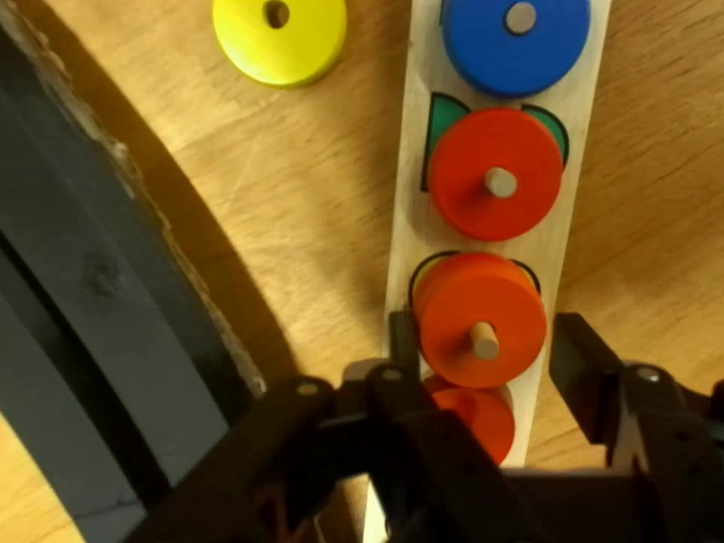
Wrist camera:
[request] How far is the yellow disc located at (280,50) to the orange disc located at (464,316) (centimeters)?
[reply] 9.1 cm
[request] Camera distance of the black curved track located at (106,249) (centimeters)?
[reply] 14.1 cm
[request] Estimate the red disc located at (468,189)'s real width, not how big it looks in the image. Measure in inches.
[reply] 1.4 in
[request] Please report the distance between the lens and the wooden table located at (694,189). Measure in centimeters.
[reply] 17.9 cm
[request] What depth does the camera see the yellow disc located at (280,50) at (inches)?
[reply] 6.1 in
